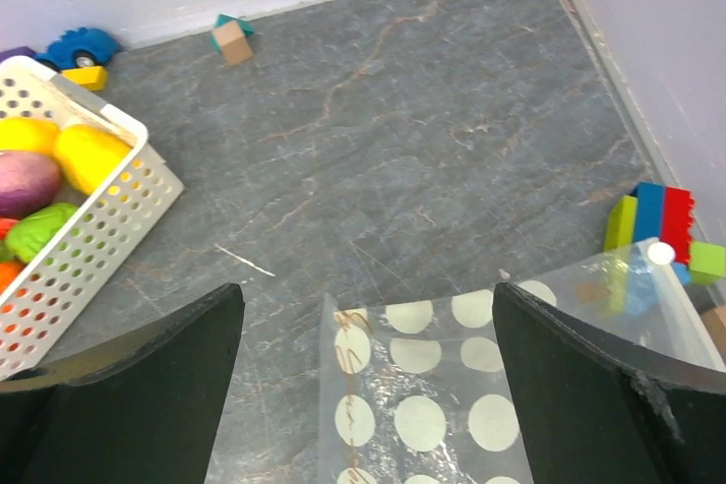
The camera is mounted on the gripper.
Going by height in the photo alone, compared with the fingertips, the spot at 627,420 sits lower.
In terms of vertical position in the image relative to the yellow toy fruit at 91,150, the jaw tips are further down.
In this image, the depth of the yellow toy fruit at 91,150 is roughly 0.403 meters.
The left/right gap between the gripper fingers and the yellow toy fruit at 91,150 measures 0.258 meters to the left.
